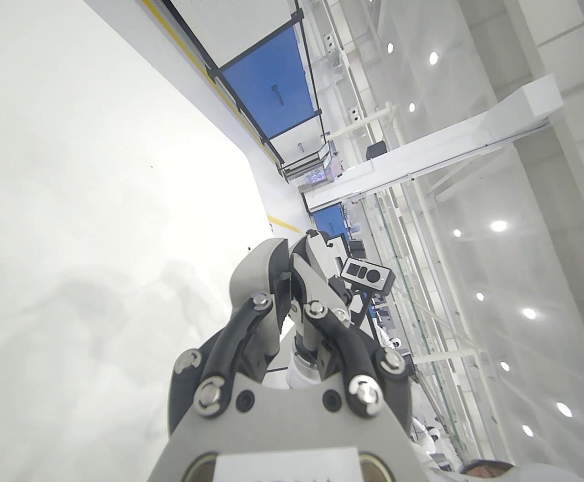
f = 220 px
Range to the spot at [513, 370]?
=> 303 cm
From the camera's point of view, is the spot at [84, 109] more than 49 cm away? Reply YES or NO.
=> NO
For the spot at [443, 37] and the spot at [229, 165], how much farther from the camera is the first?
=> 196 cm
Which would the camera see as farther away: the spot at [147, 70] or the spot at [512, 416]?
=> the spot at [512, 416]
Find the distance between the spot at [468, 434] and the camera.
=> 408 cm
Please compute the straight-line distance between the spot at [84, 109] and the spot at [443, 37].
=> 412 cm
